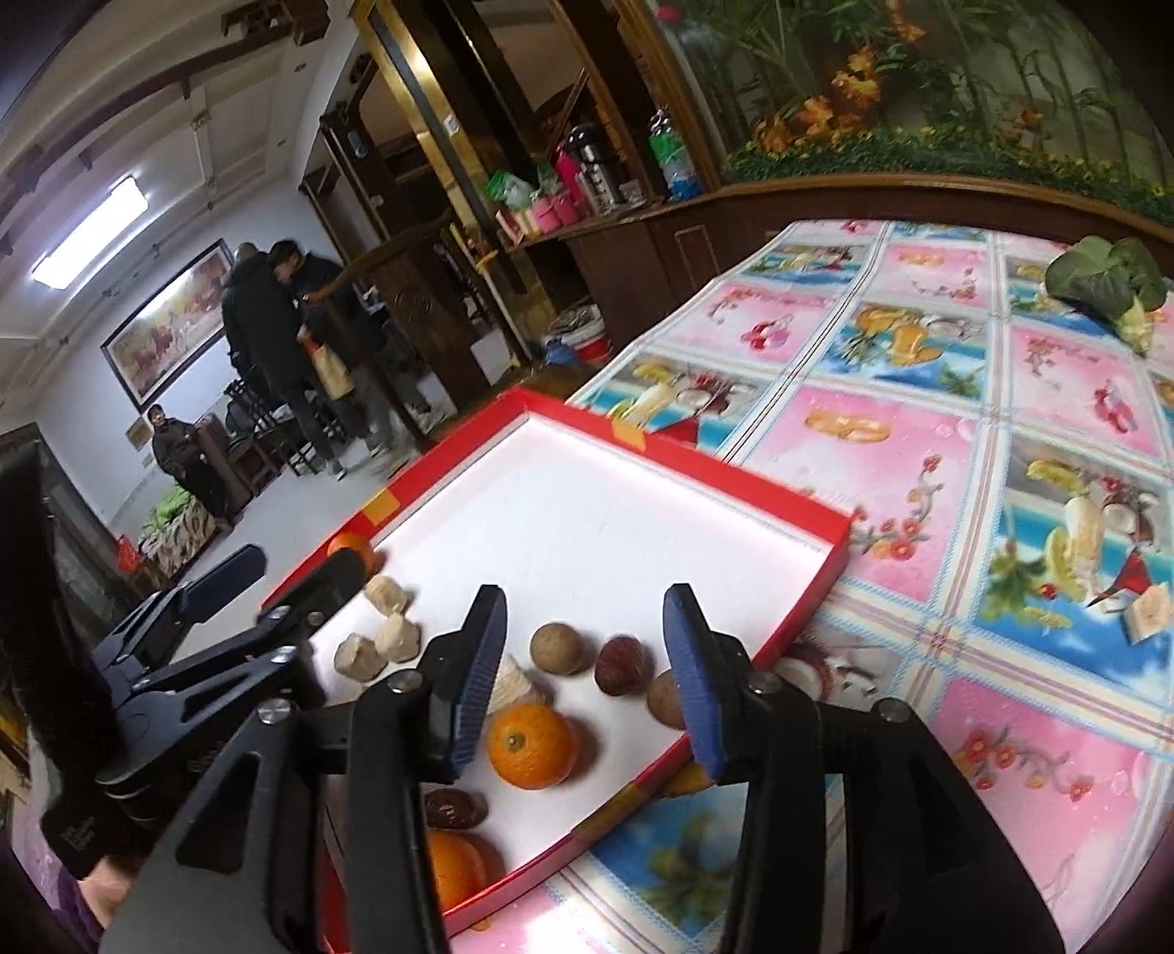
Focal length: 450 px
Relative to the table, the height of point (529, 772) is 3.0 centimeters.
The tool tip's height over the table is 6.2 centimeters.
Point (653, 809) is 0.0 centimeters above the table.
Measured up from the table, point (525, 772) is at 3.0 centimeters.
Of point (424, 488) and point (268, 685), point (424, 488) is lower.
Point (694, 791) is 0.0 centimeters above the table.
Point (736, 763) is 8.9 centimeters above the table.
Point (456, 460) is 2.2 centimeters above the table.
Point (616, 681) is 2.3 centimeters above the table.
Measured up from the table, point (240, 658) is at 11.2 centimeters.
